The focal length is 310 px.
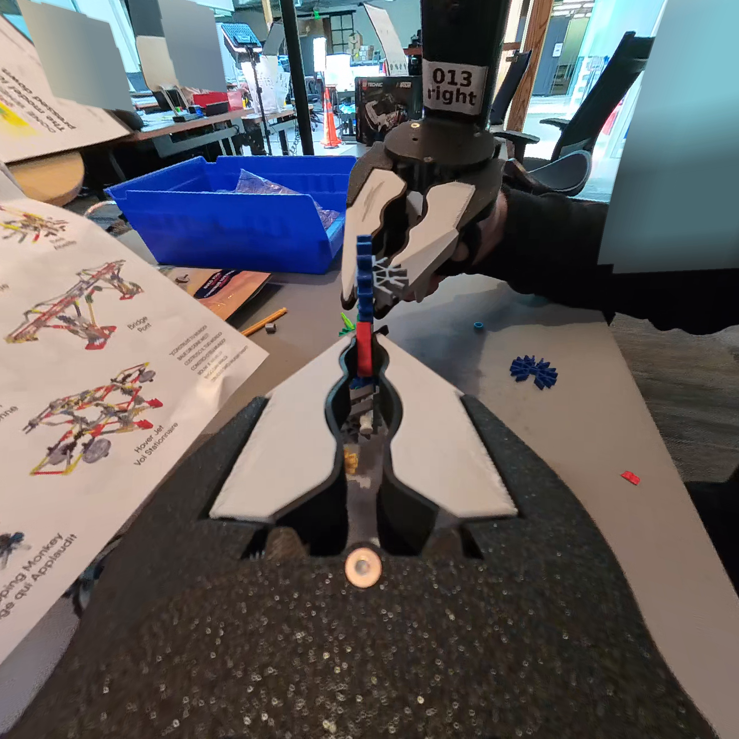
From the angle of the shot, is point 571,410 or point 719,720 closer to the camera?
point 719,720

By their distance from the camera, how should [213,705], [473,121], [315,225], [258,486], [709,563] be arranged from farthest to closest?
[315,225], [473,121], [709,563], [258,486], [213,705]

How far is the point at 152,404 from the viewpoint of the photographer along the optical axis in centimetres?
13.7

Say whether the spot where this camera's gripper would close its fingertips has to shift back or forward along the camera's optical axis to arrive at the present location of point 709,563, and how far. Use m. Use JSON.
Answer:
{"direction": "forward", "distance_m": 0.019}

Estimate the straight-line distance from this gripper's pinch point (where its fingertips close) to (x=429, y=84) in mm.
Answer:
174

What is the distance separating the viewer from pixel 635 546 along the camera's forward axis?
17.8 cm

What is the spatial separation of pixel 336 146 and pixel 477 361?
19.051ft

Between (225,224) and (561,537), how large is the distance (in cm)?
45.6

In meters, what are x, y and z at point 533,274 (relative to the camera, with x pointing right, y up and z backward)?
(0.168, 0.097, -0.317)

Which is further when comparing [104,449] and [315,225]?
[315,225]

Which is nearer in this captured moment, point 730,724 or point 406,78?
point 730,724

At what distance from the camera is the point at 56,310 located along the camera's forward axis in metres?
0.130

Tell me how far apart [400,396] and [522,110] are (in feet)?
13.360

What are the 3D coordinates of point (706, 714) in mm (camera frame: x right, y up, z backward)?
(143, -147, -132)

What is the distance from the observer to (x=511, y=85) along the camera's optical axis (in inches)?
91.00

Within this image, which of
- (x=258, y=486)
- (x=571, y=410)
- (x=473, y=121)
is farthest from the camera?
(x=571, y=410)

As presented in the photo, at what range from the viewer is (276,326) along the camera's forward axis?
0.343m

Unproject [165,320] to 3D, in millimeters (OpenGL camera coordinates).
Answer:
(-104, 25, -157)

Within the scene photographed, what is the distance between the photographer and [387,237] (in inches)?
8.04

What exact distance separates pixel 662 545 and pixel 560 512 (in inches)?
7.35

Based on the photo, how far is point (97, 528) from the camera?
11.0 cm

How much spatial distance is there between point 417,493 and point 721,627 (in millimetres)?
208

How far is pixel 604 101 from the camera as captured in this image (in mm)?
1437

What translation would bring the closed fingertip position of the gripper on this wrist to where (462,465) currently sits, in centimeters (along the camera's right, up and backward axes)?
(2.2, -3.8, 7.8)

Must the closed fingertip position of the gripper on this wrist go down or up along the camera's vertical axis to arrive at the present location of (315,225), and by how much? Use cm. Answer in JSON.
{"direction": "up", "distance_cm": 15.6}

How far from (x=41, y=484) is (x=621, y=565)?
10.59 inches

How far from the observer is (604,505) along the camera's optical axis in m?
0.195
